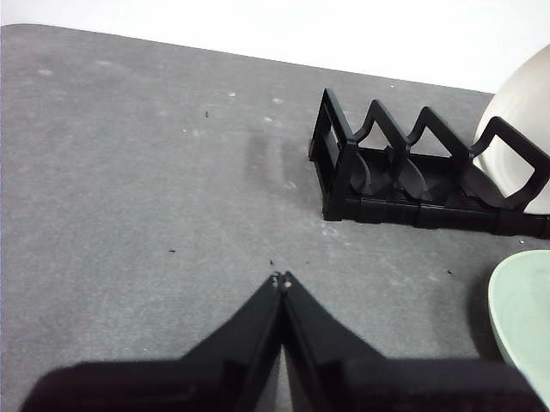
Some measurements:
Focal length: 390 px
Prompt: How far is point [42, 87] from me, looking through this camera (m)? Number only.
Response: 0.459

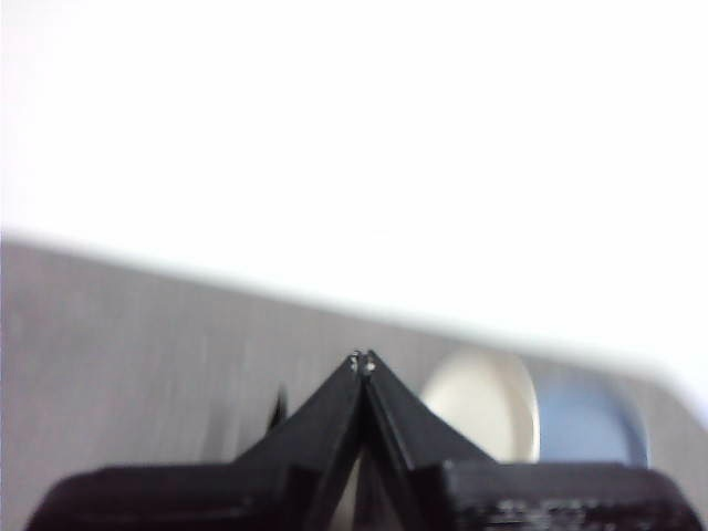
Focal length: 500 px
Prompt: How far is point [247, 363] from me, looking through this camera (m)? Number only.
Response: 0.722

